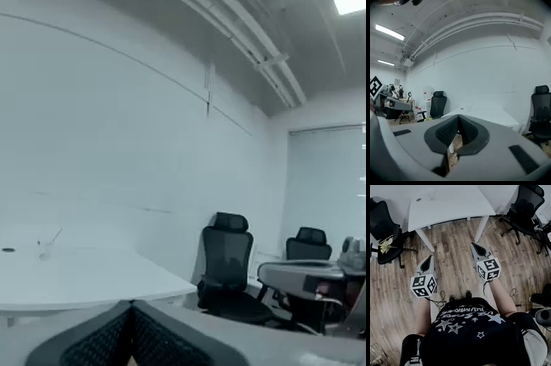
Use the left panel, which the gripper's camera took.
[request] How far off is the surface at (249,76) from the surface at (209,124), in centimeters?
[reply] around 138.0 centimeters
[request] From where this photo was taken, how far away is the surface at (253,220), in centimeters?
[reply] around 245.0 centimeters
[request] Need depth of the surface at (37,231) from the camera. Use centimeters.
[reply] around 82.3 centimeters
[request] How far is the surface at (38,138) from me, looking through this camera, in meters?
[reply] around 0.859 meters
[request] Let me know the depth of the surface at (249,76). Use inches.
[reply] around 102.2 inches
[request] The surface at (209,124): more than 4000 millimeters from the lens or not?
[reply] no
